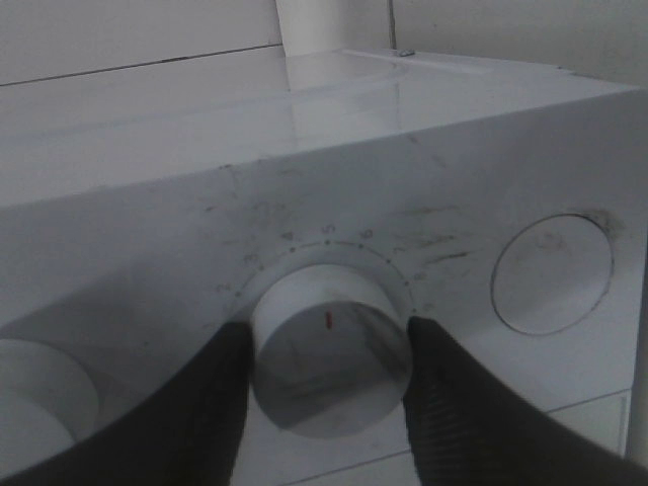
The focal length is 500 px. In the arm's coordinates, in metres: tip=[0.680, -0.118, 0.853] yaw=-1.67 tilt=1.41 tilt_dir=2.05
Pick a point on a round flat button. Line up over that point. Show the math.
Round flat button: pixel (552, 274)
Where the gripper would land: (324, 354)
Gap right in the picture ≈ -0.010 m (as if seen from straight overhead; perspective puts the point's pixel right of the landing spot)
Gap up in the picture ≈ 0.000 m
Picture right, in the arm's axes = (cos(yaw), sin(yaw)) = (cos(-1.67), sin(-1.67)) = (-0.099, -0.995)
Picture up, in the arm's axes = (-sin(yaw), cos(yaw)) = (0.995, -0.099)
Move = gap right × picture right + gap up × picture up = -0.010 × (-0.099, -0.995) + 0.000 × (0.995, -0.099) = (0.001, 0.010) m
Target = tip + move = (0.680, -0.118) + (0.001, 0.010) = (0.681, -0.108) m
Length of the move = √(0.001² + 0.010²) = 0.010 m
Already lined up (within 0.02 m)? 0.010 < 0.02, so yes
